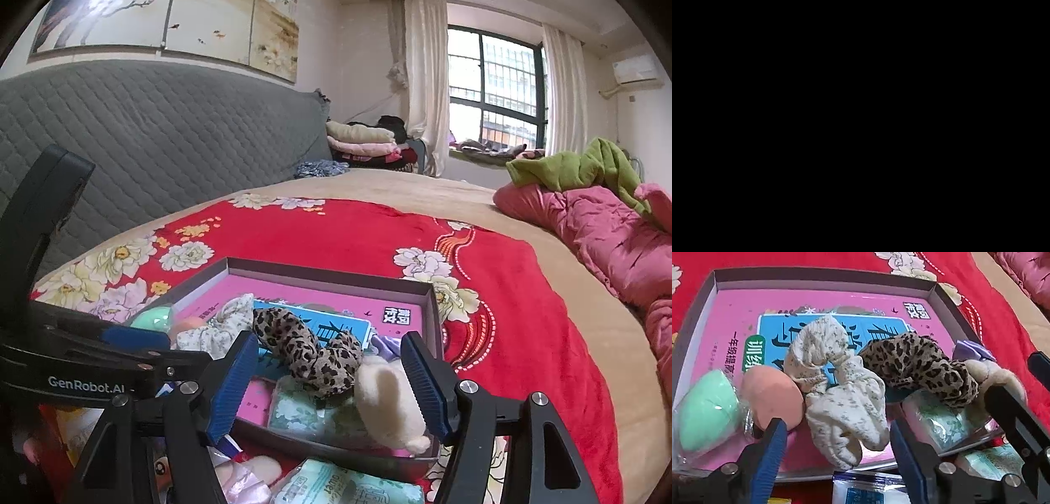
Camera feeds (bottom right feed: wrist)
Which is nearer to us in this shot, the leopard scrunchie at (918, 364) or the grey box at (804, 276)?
the leopard scrunchie
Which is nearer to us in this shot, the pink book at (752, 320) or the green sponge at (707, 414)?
the green sponge
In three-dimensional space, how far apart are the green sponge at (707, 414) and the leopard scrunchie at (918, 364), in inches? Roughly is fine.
6 inches
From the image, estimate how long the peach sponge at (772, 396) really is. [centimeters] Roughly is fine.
5 centimeters
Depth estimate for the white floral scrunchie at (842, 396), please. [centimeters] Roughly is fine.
13 centimeters
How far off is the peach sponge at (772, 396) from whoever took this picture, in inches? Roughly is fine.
6 inches
